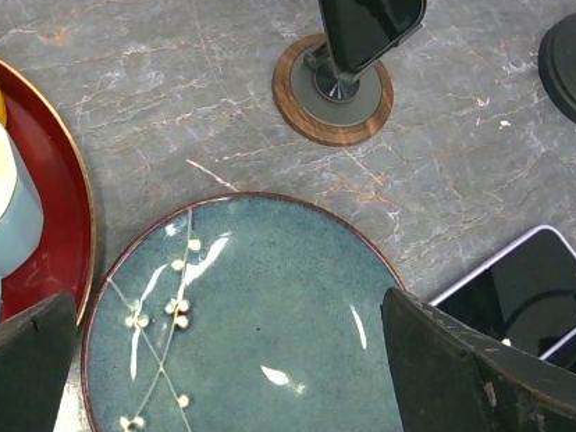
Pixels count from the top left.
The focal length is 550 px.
With the blue-green plate at (241, 402) as the goal, is the required motion of the phone stand at (333, 110) to the left or to the right in the image?
Left.
Keeping the red tray at (61, 263) where it is, which way must the phone stand at (333, 110) be moved to reach it, right or left?
Left.
In the image, is the red tray at (61, 263) up or down from the blue-green plate at (241, 402)?
Up.
